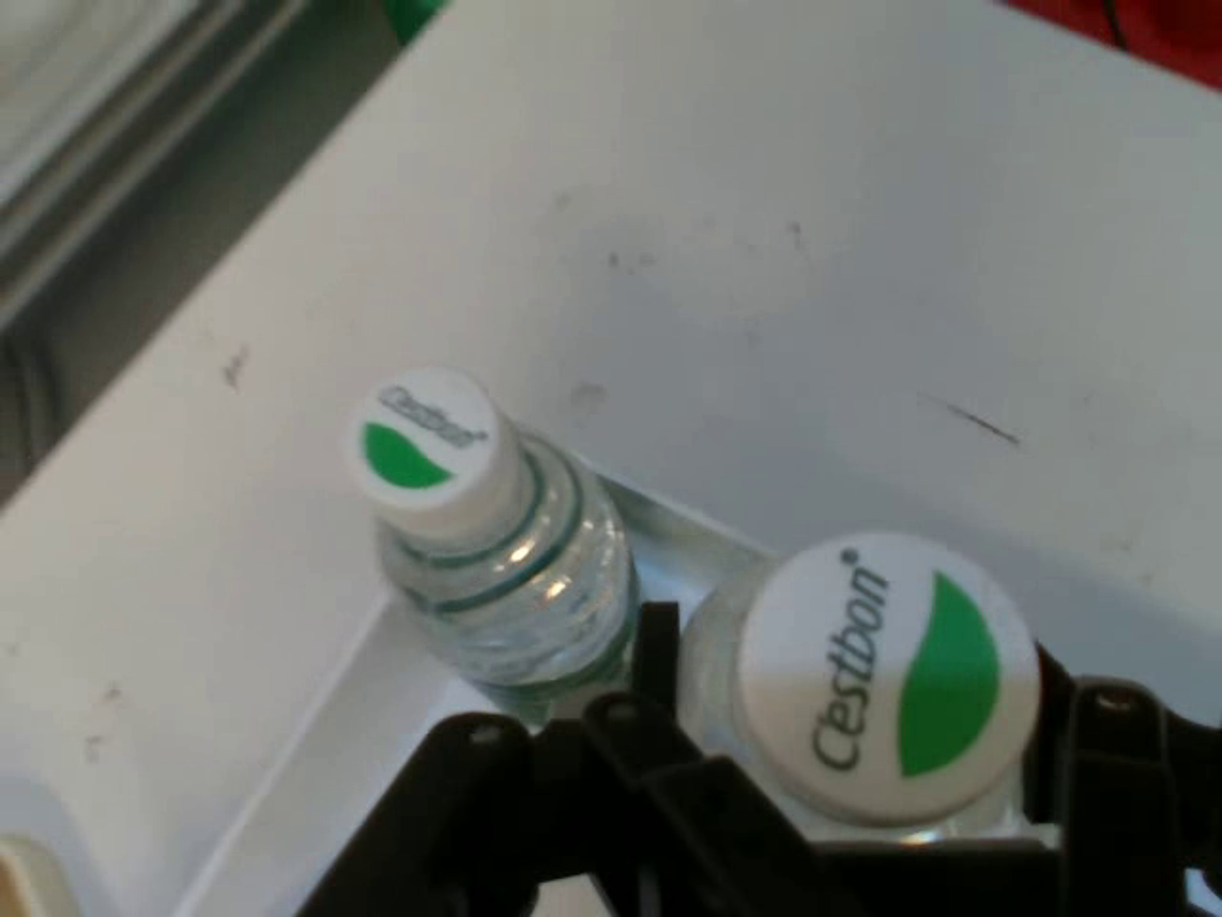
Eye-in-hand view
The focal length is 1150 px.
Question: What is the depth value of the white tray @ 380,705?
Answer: 35.7 cm

